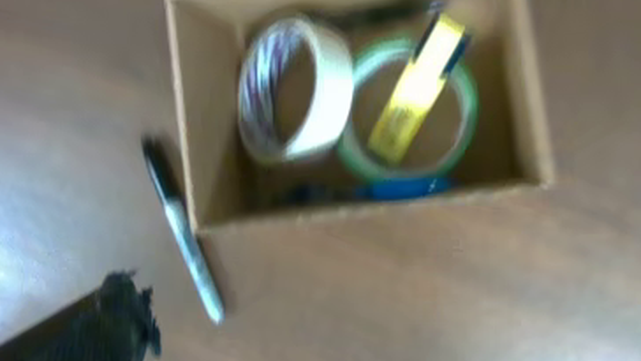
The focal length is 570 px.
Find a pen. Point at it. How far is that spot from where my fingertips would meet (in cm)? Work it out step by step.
Where the fingertips would meet: pixel (402, 309), depth ≈ 9.5 cm
Pen: pixel (152, 147), depth ≈ 40.6 cm
Forward = object depth - fingertip depth = 40.6 - 9.5 = 31.1 cm
Right of the fingertips ≈ -17.8 cm
Down from the fingertips ≈ -0.1 cm
Distance = sqrt(forward^2 + right^2 + down^2) = sqrt(31.1^2 + (-17.8)^2 + (-0.1)^2) = 35.8 cm
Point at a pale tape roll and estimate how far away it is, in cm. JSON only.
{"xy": [293, 32], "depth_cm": 37.2}
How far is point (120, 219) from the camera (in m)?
0.41
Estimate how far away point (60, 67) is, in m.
0.42
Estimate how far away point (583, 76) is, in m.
0.39
